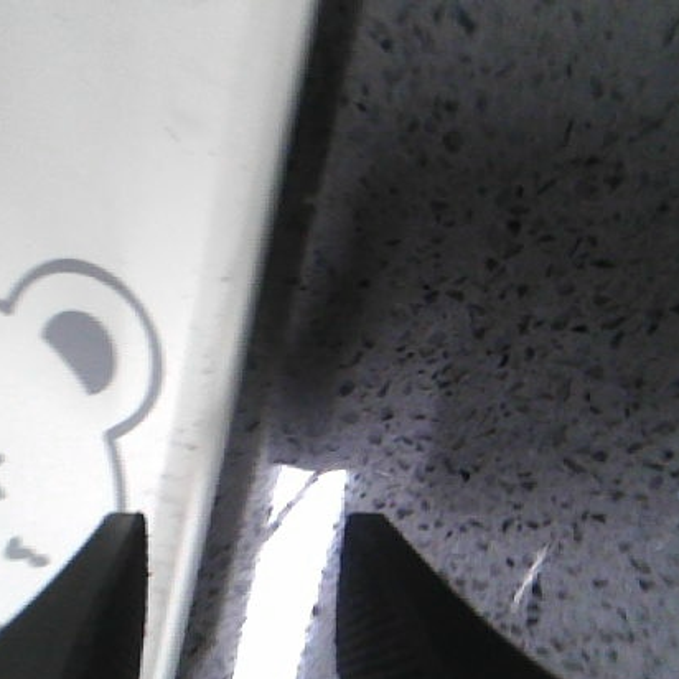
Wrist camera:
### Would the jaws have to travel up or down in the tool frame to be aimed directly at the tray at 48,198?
up

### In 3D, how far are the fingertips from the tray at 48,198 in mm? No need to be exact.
76

